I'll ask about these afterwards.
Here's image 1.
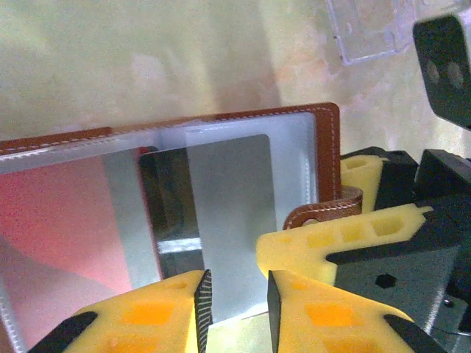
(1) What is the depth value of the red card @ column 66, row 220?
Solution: 101 millimetres.
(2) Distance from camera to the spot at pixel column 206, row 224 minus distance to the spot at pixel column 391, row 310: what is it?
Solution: 59 millimetres.
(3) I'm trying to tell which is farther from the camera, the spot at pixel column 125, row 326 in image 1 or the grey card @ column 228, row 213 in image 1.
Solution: The grey card @ column 228, row 213 in image 1.
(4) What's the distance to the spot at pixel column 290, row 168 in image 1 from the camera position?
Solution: 132 millimetres.
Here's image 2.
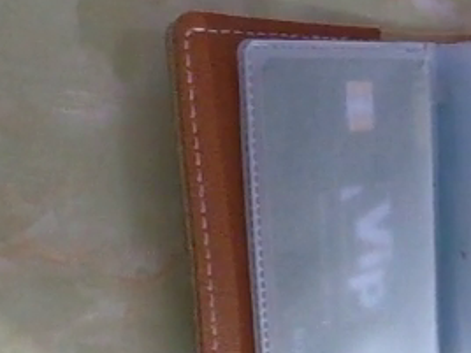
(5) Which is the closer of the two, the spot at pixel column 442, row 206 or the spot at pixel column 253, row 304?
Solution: The spot at pixel column 253, row 304.
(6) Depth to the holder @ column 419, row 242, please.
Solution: 161 millimetres.
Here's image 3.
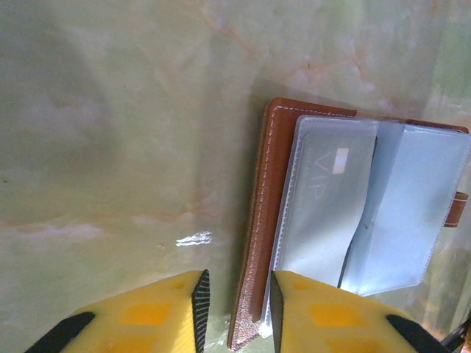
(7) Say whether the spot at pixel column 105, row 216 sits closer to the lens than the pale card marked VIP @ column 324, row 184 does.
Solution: Yes.
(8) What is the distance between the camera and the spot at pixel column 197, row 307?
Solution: 77 millimetres.
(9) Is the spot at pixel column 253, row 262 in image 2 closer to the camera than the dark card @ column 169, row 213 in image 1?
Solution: No.
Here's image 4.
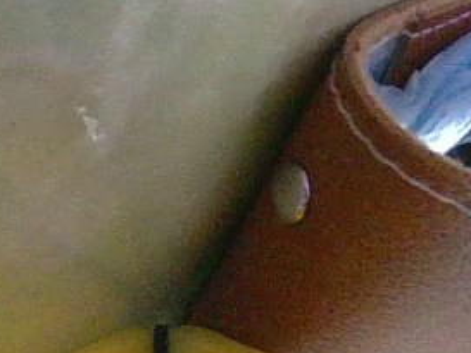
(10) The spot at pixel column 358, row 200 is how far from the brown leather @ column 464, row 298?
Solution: 14 millimetres.
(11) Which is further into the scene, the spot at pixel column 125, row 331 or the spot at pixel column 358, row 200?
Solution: The spot at pixel column 125, row 331.
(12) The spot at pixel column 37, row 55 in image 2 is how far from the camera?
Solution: 132 millimetres.
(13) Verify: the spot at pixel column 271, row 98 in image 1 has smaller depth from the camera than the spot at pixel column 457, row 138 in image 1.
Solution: Yes.
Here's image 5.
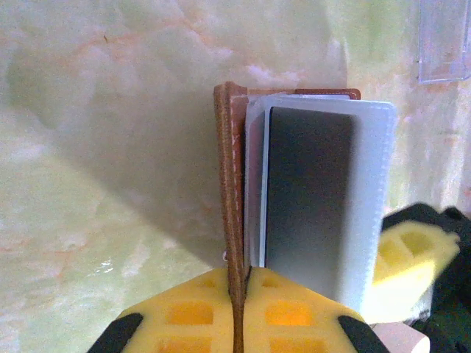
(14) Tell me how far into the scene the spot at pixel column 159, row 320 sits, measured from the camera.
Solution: 62 millimetres.
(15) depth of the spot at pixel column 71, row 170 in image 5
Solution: 88 millimetres.
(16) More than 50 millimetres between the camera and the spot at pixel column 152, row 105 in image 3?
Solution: Yes.
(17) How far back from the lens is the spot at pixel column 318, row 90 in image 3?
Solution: 117 millimetres.
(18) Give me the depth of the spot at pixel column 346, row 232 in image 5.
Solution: 87 millimetres.
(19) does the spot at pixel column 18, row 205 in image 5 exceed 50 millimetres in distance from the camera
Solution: Yes.
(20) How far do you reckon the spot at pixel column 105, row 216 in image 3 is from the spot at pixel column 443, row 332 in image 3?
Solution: 510 millimetres.
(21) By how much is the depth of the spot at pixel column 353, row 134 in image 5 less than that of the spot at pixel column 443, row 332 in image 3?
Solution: 327 millimetres.
